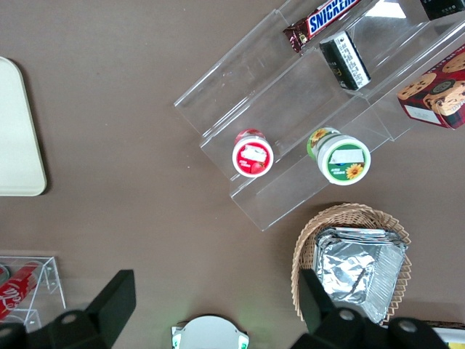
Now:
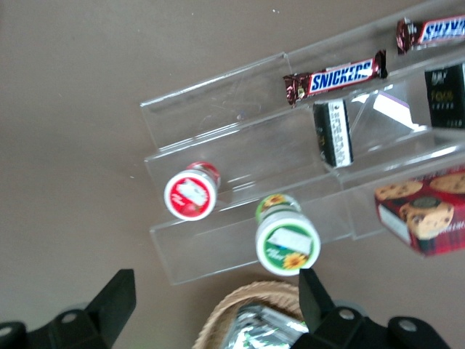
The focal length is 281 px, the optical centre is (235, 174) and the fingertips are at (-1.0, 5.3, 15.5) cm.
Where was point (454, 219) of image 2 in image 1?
out of view
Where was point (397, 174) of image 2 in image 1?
[412, 73]
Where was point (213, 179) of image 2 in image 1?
[264, 138]
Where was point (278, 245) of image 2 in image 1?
[338, 163]
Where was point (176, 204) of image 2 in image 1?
[245, 168]
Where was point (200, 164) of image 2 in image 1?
[245, 132]
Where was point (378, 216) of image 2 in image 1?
[407, 113]
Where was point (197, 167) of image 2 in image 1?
[246, 134]
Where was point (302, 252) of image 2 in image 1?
[358, 162]
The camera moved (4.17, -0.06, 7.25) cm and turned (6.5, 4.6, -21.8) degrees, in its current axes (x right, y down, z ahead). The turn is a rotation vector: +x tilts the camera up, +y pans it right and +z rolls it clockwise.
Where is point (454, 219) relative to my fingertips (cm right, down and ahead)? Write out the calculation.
In image 1: out of view, so can't triangulate
Depth ≈ 22.8 cm
Right of the camera ≈ 18.0 cm
Down from the camera ≈ 3.6 cm
From the fingertips = (right, down, depth) - fingertips = (18.0, 3.6, 22.8) - (-1.0, 5.3, 15.5) = (19.0, -1.7, 7.3) cm
If I closed now, would that point be between the fingertips? no
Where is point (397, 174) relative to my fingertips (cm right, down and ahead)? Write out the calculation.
In image 1: (412, 73)
Lens distortion: small
Without the rotation = (412, 73) rotated by (-6.5, -4.6, 21.8) degrees = (396, 174)
Shift in x = 396 - 397 = -1 px, too small to triangulate
Depth ≈ 30.6 cm
Right of the camera ≈ 17.8 cm
Down from the camera ≈ -0.1 cm
From the fingertips = (right, down, depth) - fingertips = (17.8, -0.1, 30.6) - (-1.0, 5.3, 15.5) = (18.8, -5.4, 15.1) cm
If I closed now, would that point be between the fingertips? no
